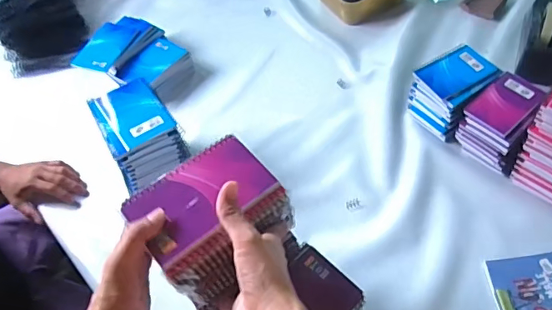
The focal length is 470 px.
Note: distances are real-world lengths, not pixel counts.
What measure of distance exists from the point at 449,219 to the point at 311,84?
41.9 cm

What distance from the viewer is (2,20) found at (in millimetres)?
1145

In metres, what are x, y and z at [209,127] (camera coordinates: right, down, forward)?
(-0.131, -0.056, 0.978)

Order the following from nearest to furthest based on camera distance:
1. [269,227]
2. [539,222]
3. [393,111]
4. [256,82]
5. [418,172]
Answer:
[269,227]
[539,222]
[418,172]
[393,111]
[256,82]

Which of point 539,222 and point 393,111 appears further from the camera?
point 393,111

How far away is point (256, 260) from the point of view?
1.219 ft

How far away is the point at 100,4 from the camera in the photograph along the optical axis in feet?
4.246

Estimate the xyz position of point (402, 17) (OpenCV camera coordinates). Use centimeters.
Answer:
(31.6, -34.4, 113.7)

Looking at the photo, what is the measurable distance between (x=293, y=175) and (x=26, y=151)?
0.591m

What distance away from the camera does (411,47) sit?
1062mm

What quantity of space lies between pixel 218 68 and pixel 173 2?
30.2cm

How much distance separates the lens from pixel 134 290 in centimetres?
44.1

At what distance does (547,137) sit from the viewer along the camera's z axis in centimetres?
69.1

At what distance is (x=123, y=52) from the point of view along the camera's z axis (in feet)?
3.486

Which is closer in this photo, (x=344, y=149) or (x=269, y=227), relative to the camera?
(x=269, y=227)

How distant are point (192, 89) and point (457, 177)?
0.600 m

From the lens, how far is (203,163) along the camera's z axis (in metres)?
0.482

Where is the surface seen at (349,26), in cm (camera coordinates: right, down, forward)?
(18.5, -32.0, 114.7)

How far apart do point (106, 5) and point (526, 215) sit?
1133mm

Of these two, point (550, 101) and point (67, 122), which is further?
point (67, 122)

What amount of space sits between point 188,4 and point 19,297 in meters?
0.786

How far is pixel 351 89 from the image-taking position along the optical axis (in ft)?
3.275

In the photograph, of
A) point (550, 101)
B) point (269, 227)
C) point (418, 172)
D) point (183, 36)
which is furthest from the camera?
point (183, 36)
